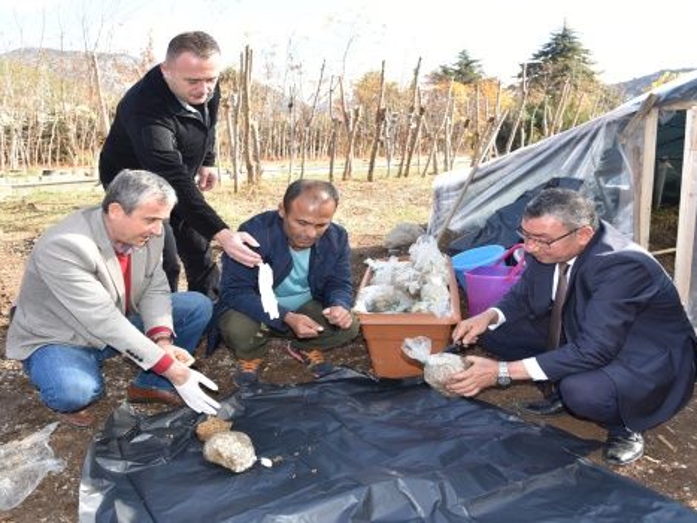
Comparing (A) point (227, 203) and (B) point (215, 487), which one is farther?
(A) point (227, 203)

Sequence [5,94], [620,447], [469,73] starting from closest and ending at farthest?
[620,447] < [5,94] < [469,73]

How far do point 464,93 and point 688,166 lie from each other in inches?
943

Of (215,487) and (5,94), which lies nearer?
(215,487)

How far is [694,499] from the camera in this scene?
2461mm

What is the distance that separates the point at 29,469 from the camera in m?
2.35

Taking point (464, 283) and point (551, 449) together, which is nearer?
point (551, 449)

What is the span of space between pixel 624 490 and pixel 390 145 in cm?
1323

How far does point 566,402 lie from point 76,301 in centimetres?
208

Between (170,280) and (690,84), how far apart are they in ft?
11.7

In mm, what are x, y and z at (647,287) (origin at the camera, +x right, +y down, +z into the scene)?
(1169, 103, 2522)

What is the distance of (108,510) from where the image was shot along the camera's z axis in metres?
2.06

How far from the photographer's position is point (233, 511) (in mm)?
2071

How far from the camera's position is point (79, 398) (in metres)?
2.56

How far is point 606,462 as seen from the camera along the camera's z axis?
8.73ft

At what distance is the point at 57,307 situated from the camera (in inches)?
105

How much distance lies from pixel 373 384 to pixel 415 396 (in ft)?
0.74

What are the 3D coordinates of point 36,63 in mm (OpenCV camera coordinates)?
(-7268, -4609, 14047)

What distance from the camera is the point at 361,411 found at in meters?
2.79

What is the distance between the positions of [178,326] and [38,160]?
14994 mm

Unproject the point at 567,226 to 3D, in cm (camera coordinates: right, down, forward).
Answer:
(88, -14, 256)

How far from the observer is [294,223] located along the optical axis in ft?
10.1

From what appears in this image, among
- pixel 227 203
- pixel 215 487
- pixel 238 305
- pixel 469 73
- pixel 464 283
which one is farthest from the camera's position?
pixel 469 73
